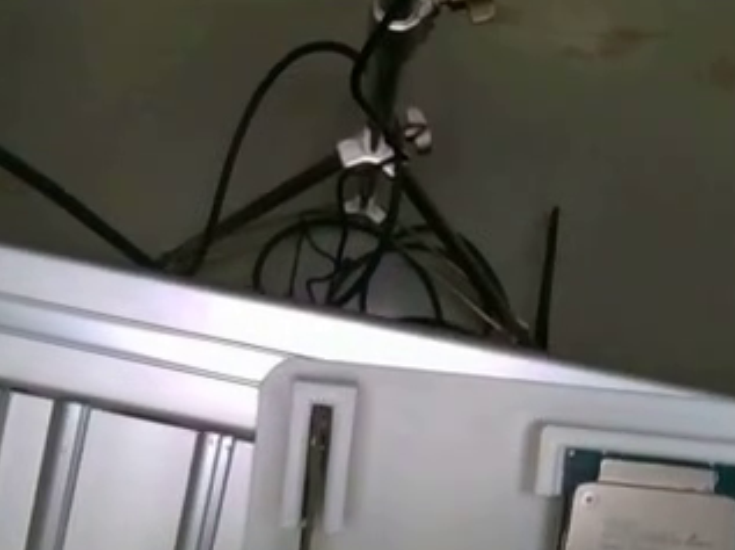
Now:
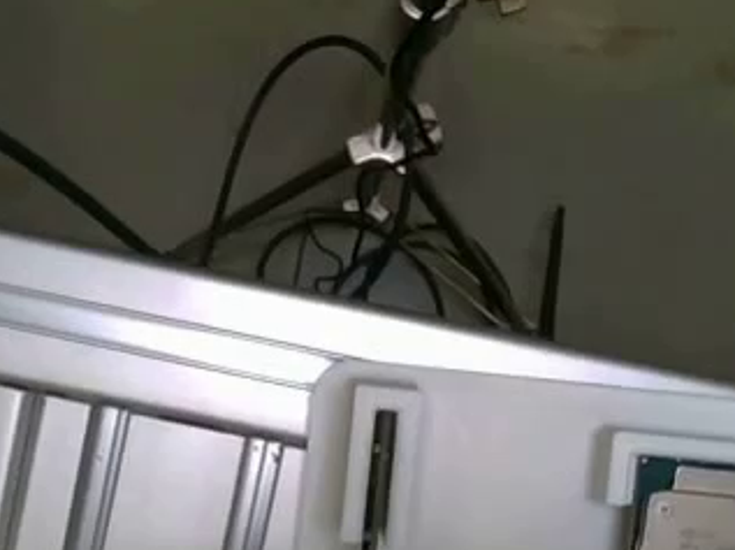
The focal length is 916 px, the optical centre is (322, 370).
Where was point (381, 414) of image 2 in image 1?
[316, 408]
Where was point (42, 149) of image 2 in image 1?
[45, 153]
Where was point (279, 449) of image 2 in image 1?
[231, 442]
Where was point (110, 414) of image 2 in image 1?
[72, 408]
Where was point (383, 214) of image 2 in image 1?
[381, 216]
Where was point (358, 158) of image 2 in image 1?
[348, 162]
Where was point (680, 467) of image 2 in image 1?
[605, 460]
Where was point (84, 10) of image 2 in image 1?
[86, 16]
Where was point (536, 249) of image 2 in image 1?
[532, 250]
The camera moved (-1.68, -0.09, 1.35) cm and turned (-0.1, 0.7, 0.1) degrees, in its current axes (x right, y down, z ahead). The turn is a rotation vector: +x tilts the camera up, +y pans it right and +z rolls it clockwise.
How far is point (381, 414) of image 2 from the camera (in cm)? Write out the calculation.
Match in image 1: (316, 408)
Lens distortion: small
Without the rotation = (316, 408) rotated by (0.1, -0.7, -0.1) degrees = (305, 406)
Shift in x = 305 - 381 = -76 px
Pixels from centre = 305 - 322 = -17 px
Depth = (focal length * move right - pixels from centre * move ahead) / shift = (916 * (-1.68) - (-17) * 1.35) / (-76) = (-1538.88 - (-22.95)) / (-76) = -1515.93 / (-76) = 19.9 cm
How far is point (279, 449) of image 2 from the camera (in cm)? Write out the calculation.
Match in image 1: (231, 442)
Lens distortion: small
Without the rotation = (231, 442) rotated by (0.1, -0.7, -0.1) degrees = (220, 441)
Shift in x = 220 - 279 = -59 px
Pixels from centre = 220 - 322 = -102 px
Depth = (focal length * move right - pixels from centre * move ahead) / shift = (916 * (-1.68) - (-102) * 1.35) / (-59) = (-1538.88 - (-137.7)) / (-59) = -1401.18 / (-59) = 23.7 cm
